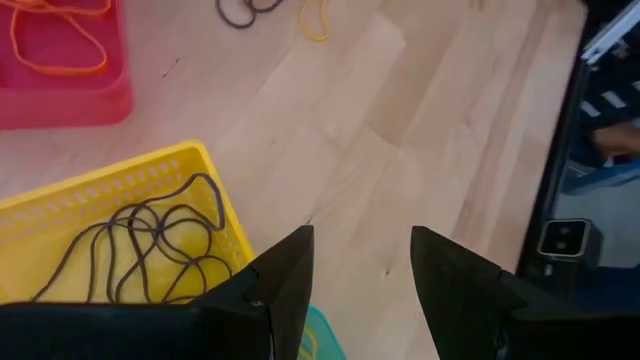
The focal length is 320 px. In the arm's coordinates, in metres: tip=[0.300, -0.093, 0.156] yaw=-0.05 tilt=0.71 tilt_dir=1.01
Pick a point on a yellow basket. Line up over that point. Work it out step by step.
Yellow basket: pixel (47, 214)
Spot straight below the gripper: (256, 255)
Error right in the image ≈ -0.129 m
Error up in the image ≈ 0.021 m
Image right, in the arm's axes = (cos(yaw), sin(yaw)) = (cos(-0.05), sin(-0.05)) = (0.999, -0.050)
Image up, in the arm's axes = (-sin(yaw), cos(yaw)) = (0.050, 0.999)
Move = error right × image right + error up × image up = -0.129 × (0.999, -0.050) + 0.021 × (0.050, 0.999) = (-0.128, 0.027) m
Target = tip + move = (0.300, -0.093) + (-0.128, 0.027) = (0.172, -0.066) m
Length of the move = √((-0.128)² + 0.027²) = 0.131 m
Already lined up (within 0.02 m)? 0.131 ≥ 0.02, so no
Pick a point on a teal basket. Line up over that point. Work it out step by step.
Teal basket: pixel (325, 343)
Spot straight below the gripper: (256, 255)
Error right in the image ≈ 0.041 m
Error up in the image ≈ -0.059 m
Image right, in the arm's axes = (cos(yaw), sin(yaw)) = (cos(-0.05), sin(-0.05)) = (0.999, -0.050)
Image up, in the arm's axes = (-sin(yaw), cos(yaw)) = (0.050, 0.999)
Move = error right × image right + error up × image up = 0.041 × (0.999, -0.050) + (-0.059) × (0.050, 0.999) = (0.038, -0.061) m
Target = tip + move = (0.300, -0.093) + (0.038, -0.061) = (0.338, -0.154) m
Length of the move = √(0.038² + (-0.061)²) = 0.072 m
Already lined up (within 0.02 m)? 0.072 ≥ 0.02, so no
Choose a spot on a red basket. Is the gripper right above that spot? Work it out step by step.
Red basket: pixel (45, 100)
Spot straight below the gripper: (256, 255)
Error right in the image ≈ -0.136 m
Error up in the image ≈ 0.085 m
Image right, in the arm's axes = (cos(yaw), sin(yaw)) = (cos(-0.05), sin(-0.05)) = (0.999, -0.050)
Image up, in the arm's axes = (-sin(yaw), cos(yaw)) = (0.050, 0.999)
Move = error right × image right + error up × image up = -0.136 × (0.999, -0.050) + 0.085 × (0.050, 0.999) = (-0.132, 0.092) m
Target = tip + move = (0.300, -0.093) + (-0.132, 0.092) = (0.168, -0.001) m
Length of the move = √((-0.132)² + 0.092²) = 0.161 m
Lined up (within 0.02 m)? 0.161 ≥ 0.02, so no
